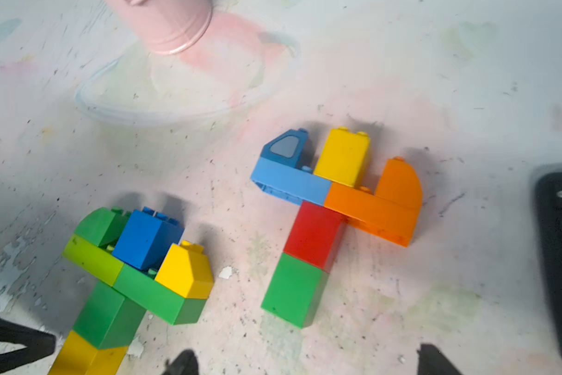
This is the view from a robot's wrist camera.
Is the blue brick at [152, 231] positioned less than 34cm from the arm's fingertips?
Yes.
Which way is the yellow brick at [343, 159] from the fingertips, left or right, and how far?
Right by 3.2cm.
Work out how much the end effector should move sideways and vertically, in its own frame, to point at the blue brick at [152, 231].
Left by 12.4cm / down by 6.1cm.
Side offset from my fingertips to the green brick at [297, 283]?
Left by 0.3cm.
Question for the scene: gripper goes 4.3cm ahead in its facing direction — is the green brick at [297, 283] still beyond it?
Yes.
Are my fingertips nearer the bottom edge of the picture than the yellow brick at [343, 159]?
Yes.
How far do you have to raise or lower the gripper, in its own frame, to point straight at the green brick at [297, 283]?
Down by 6.8cm.
